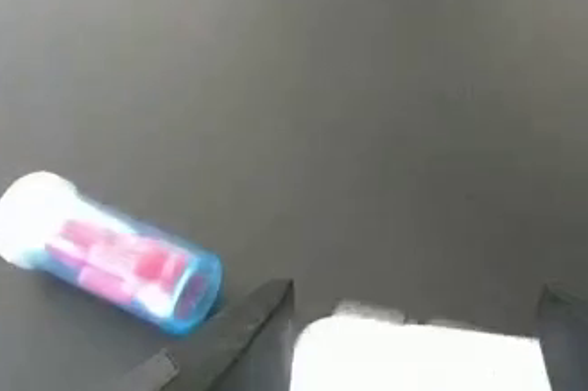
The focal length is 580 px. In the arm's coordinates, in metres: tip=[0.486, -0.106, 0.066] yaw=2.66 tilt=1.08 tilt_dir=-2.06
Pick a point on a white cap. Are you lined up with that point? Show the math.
White cap: pixel (34, 203)
Where the gripper would land if lowered straight down: (408, 378)
Offset right in the picture ≈ -0.105 m
Offset up in the picture ≈ 0.051 m
Picture right, in the arm's axes = (cos(yaw), sin(yaw)) = (cos(2.66), sin(2.66)) = (-0.886, 0.463)
Picture up, in the arm's axes = (-sin(yaw), cos(yaw)) = (-0.463, -0.886)
Move = offset right · picture right + offset up · picture up = -0.105 · (-0.886, 0.463) + 0.051 · (-0.463, -0.886) = (0.069, -0.094) m
New position = tip + move = (0.486, -0.106) + (0.069, -0.094) = (0.555, -0.200) m
Length of the move = √(0.069² + (-0.094)²) = 0.117 m
Lined up (within 0.02 m)? 0.117 ≥ 0.02, so no
